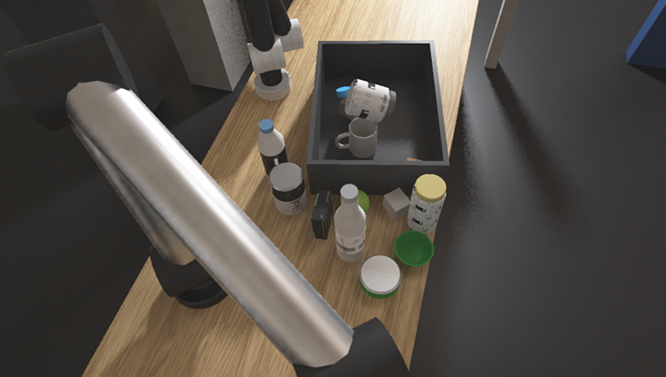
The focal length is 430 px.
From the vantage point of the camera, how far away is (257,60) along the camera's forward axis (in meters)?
1.09

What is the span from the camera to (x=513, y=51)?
2208 millimetres

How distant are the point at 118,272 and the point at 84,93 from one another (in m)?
1.30

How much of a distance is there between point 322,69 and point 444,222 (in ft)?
2.76

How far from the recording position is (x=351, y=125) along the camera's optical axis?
1.04 m

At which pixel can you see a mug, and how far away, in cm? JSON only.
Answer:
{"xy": [358, 143], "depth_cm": 102.5}

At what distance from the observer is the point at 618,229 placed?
164.2 cm

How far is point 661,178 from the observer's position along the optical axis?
5.762 ft

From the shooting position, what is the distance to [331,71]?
120.8 cm

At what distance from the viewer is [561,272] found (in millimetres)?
1561

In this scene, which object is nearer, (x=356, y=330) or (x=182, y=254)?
(x=356, y=330)

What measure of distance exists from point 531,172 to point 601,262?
0.43 meters

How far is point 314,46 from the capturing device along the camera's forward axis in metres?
1.31

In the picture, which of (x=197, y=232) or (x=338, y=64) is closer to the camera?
(x=197, y=232)

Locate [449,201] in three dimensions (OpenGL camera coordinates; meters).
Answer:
(0.468, -0.052, -1.742)

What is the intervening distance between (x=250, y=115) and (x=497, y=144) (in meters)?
1.18

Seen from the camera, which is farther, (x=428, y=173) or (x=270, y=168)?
(x=270, y=168)

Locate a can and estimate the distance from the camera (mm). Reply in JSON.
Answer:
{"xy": [380, 276], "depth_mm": 866}

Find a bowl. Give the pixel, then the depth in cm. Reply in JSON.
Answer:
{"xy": [414, 248], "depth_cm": 92.9}

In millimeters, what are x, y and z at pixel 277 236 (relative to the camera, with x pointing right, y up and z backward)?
(-123, -107, -964)
